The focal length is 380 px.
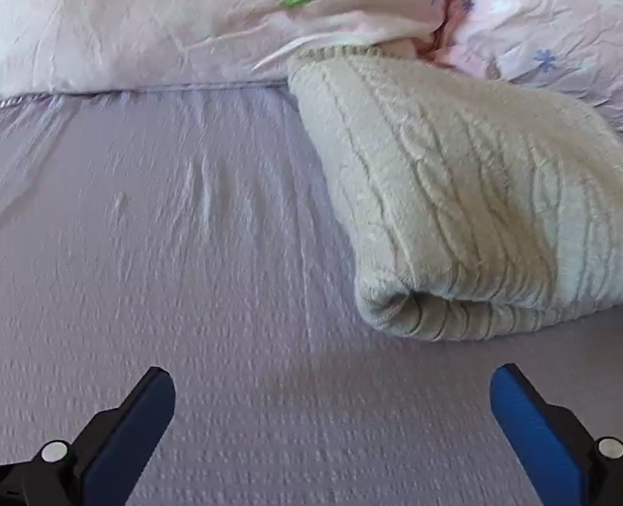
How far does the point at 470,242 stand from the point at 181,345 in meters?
0.11

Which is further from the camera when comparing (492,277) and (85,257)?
(85,257)

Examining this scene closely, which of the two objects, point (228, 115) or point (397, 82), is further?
point (228, 115)

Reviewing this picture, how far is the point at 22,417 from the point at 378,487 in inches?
5.19

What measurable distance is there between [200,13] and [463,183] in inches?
9.60

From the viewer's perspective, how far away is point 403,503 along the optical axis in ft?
0.33

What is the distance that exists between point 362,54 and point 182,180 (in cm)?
17.8

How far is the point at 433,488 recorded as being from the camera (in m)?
0.10

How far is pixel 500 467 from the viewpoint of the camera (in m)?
0.11

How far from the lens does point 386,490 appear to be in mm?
103

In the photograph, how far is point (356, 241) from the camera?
125 millimetres

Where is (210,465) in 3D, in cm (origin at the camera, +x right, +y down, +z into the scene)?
(-3.3, 6.7, 10.4)

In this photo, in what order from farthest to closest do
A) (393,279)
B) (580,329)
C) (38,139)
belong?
(38,139) → (580,329) → (393,279)

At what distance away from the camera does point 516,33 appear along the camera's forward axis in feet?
0.90

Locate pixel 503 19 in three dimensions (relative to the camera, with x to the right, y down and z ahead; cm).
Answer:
(17.3, -22.0, 27.2)

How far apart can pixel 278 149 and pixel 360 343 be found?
13.5 cm

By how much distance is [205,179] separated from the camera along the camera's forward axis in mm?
199

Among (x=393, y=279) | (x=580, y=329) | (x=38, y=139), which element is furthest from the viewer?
(x=38, y=139)

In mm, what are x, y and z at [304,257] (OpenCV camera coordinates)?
(-3, 2, 168)

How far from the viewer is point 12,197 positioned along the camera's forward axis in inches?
7.34

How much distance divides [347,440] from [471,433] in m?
0.05

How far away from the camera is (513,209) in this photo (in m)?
0.13

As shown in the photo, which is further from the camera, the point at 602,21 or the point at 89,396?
the point at 602,21
